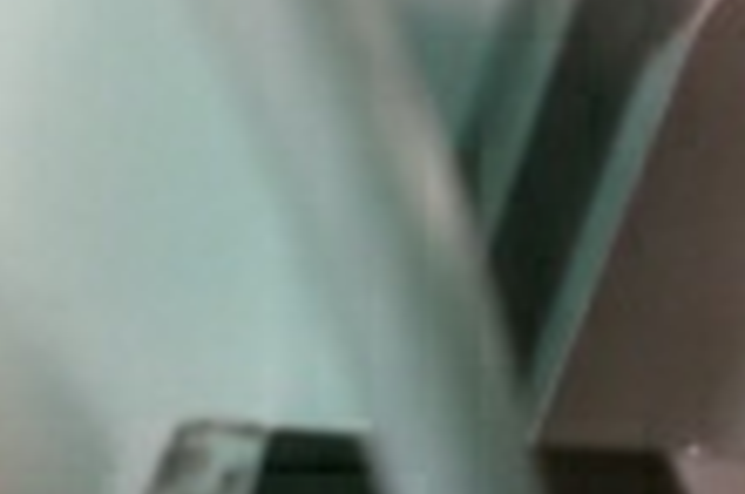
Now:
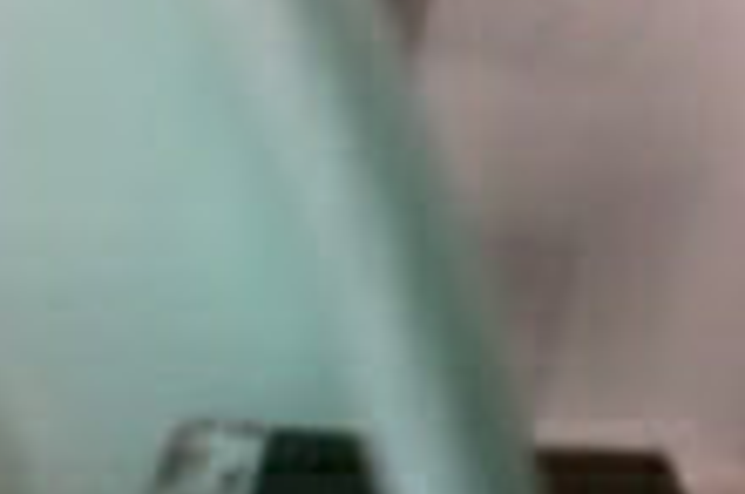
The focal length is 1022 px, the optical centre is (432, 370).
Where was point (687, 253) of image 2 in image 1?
out of view
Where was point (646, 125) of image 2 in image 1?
out of view
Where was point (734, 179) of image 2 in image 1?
out of view
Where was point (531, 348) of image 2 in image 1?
out of view
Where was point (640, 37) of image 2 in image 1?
out of view
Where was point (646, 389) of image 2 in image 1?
out of view
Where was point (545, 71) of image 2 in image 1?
out of view
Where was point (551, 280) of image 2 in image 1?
out of view
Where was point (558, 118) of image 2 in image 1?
out of view
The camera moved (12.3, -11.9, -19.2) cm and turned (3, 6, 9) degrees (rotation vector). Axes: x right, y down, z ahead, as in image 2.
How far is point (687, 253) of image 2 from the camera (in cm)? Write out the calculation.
In image 1: out of view, so can't triangulate
Depth by eye ≈ 30.0 cm
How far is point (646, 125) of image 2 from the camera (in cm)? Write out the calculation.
In image 1: out of view, so can't triangulate
Depth by eye ≈ 29.6 cm
